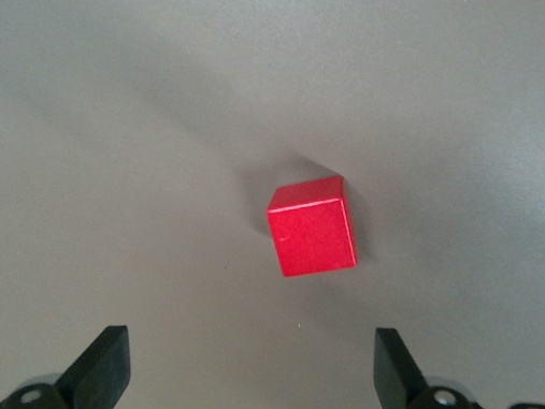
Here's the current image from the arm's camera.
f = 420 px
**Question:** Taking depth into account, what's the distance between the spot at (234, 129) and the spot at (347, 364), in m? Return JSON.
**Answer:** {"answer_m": 0.212}

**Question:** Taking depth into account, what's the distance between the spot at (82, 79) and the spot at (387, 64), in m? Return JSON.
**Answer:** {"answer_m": 0.216}

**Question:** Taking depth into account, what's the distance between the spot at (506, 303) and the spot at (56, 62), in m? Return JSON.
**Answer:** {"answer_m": 0.375}

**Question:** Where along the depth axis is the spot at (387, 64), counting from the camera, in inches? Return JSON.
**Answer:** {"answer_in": 10.5}

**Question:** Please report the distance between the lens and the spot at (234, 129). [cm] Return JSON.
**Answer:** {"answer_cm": 29.6}

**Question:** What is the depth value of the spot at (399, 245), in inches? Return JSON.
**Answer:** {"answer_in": 12.0}

